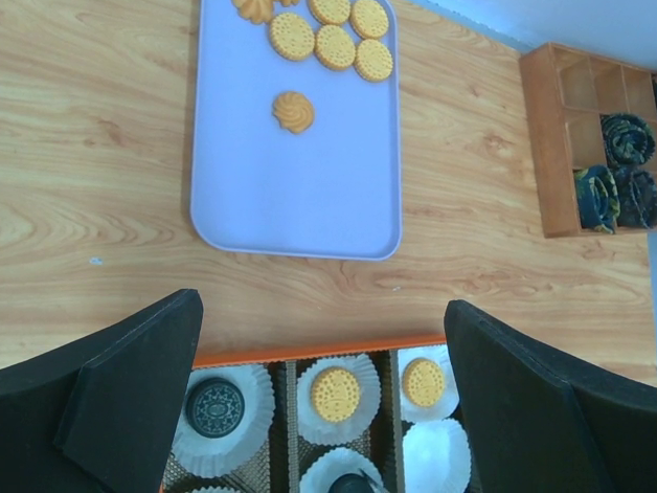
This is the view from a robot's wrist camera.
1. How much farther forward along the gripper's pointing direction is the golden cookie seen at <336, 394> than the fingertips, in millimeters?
81
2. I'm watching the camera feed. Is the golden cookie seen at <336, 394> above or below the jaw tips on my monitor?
below
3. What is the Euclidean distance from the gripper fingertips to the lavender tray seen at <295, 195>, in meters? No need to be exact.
0.30
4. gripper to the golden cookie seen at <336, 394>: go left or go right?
right
